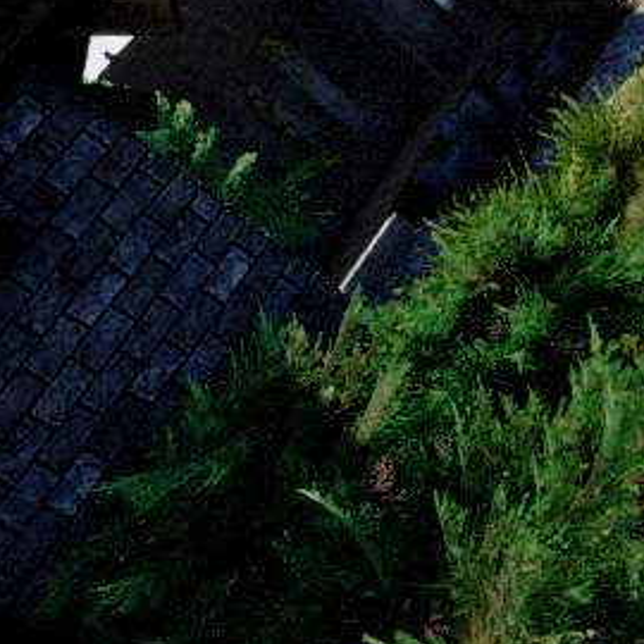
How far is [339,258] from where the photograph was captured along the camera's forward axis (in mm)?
23911

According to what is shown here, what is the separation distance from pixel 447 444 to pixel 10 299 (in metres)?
2.71

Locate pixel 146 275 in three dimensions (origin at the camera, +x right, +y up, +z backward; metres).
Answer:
(-1.06, 0.29, -5.12)

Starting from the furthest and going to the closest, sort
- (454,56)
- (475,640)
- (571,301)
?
(454,56)
(571,301)
(475,640)

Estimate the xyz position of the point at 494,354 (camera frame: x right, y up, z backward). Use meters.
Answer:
(0.87, -0.16, -3.70)

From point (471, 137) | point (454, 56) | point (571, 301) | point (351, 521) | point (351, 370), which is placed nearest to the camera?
point (351, 521)

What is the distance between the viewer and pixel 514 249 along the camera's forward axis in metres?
4.14

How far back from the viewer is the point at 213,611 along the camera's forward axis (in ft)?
10.6

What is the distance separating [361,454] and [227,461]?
92 cm

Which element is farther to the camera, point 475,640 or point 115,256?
point 115,256

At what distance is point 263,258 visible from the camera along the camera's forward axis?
5375 mm

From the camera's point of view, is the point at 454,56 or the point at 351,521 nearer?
the point at 351,521

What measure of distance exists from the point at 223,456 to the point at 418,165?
813 inches

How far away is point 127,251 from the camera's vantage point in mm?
5094

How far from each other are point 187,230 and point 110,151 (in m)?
0.65

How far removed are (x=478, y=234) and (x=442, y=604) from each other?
7.44 feet

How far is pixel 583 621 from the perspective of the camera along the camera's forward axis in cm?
197

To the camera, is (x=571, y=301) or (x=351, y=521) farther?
(x=571, y=301)

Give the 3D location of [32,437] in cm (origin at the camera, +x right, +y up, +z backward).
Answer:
(-164, -68, -484)

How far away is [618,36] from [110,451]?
841 inches

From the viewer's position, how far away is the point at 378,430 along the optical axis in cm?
370

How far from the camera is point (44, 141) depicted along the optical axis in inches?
197

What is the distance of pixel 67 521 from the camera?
486cm
